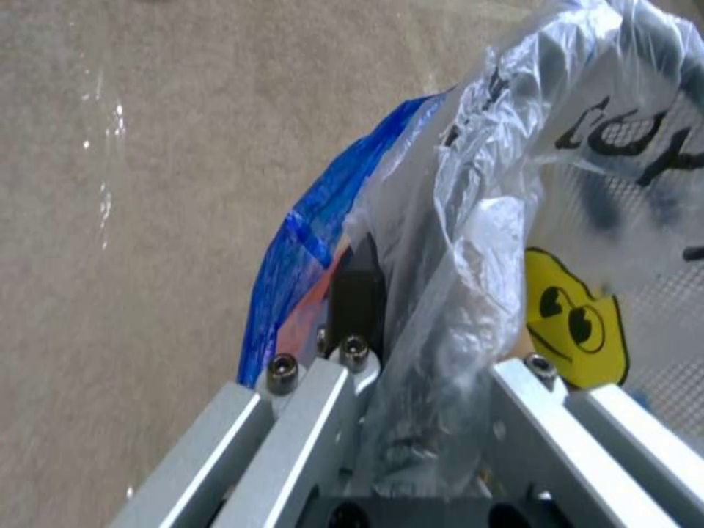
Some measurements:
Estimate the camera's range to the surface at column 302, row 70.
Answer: 56.8 centimeters
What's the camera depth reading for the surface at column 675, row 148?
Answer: 13.4 centimeters
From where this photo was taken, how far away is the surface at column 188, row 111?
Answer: 46.5 centimeters
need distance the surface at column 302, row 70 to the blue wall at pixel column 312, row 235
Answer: 46.2 centimeters
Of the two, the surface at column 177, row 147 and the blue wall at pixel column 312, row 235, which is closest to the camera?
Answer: the blue wall at pixel column 312, row 235
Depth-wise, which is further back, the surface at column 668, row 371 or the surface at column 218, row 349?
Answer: the surface at column 218, row 349
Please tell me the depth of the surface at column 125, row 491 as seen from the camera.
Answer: 33.2 centimeters
